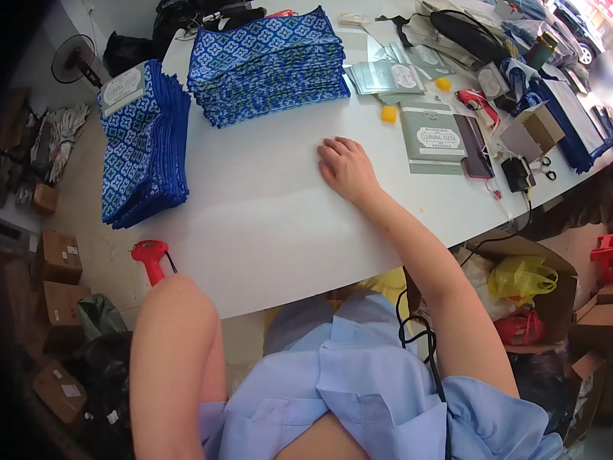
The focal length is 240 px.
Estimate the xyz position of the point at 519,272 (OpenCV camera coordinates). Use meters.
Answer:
(0.951, 0.207, 0.727)

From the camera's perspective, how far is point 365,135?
44.7 cm

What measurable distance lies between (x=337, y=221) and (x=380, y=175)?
12.7 centimetres

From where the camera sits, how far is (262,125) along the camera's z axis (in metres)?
0.48

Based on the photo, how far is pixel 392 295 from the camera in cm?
51.8

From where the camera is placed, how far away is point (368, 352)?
0.773 feet

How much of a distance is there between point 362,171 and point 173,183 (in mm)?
333

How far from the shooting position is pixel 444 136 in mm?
408

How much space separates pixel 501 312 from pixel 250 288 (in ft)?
3.72

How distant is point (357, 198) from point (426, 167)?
0.17 m

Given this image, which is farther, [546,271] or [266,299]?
[546,271]

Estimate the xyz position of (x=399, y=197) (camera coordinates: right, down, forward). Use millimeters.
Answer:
(170, -61, 409)

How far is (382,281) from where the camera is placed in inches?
20.99

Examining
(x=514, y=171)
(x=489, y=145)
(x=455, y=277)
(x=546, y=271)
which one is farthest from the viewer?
(x=546, y=271)

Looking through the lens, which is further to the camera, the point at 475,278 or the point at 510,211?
the point at 475,278

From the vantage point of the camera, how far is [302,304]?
1.806 feet

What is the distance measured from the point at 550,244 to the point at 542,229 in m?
0.14

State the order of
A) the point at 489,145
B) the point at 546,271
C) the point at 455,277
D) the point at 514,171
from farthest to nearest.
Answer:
the point at 546,271 → the point at 489,145 → the point at 514,171 → the point at 455,277

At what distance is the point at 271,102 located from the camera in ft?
1.46

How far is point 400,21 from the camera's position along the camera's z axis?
1.637 ft

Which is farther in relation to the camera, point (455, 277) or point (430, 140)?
point (430, 140)

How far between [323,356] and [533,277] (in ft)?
3.59

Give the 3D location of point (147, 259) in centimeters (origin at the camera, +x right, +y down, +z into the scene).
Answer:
(-33.1, 6.1, 40.1)
